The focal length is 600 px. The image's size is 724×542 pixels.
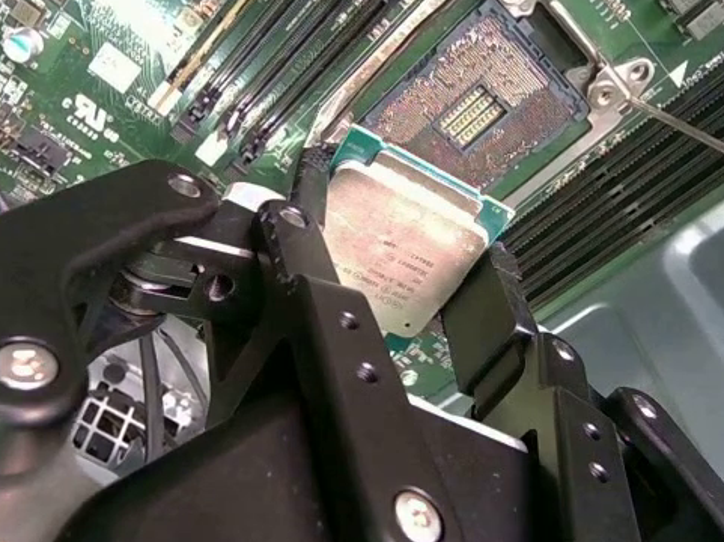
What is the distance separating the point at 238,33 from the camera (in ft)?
0.592

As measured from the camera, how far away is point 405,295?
0.155m

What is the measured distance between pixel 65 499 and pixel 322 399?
31 mm

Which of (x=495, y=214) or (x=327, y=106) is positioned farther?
(x=327, y=106)

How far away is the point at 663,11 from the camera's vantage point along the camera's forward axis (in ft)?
0.582

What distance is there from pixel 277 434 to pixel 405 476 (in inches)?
0.67

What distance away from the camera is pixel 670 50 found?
0.184m

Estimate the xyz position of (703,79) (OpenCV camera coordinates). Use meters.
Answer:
(0.110, -0.062, 0.190)

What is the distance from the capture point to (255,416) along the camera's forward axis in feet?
0.253

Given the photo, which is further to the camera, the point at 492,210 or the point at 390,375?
the point at 492,210

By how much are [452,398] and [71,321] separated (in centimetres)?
21.7

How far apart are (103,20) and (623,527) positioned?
0.188 m

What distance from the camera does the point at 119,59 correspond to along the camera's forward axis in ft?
0.612

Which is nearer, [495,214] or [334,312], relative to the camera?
[334,312]

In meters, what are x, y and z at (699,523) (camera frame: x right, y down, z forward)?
(0.053, 0.040, 0.095)

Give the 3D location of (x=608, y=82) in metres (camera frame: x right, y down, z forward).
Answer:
(0.077, -0.059, 0.185)

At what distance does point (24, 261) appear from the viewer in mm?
75

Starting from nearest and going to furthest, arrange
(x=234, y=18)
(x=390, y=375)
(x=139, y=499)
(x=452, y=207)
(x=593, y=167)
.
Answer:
(x=139, y=499) < (x=390, y=375) < (x=452, y=207) < (x=234, y=18) < (x=593, y=167)

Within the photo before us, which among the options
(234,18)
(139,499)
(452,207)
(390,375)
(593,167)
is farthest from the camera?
(593,167)

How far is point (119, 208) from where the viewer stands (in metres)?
0.094

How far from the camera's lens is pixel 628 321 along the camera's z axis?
0.221m

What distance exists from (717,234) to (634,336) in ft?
0.160

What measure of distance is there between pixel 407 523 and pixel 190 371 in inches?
9.21
